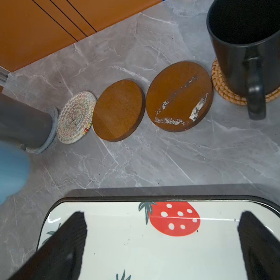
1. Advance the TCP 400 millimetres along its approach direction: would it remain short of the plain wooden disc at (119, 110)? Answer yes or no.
no
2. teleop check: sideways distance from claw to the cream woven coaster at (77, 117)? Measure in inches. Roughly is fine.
Probably 7 inches to the left.
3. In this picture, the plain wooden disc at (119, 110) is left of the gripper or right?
Left, that's it.
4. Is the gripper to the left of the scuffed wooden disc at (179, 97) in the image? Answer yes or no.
yes
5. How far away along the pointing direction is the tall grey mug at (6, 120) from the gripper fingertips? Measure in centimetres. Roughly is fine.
I'd say 24 centimetres.
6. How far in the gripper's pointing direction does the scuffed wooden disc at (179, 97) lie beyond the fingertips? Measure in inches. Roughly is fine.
8 inches or so.
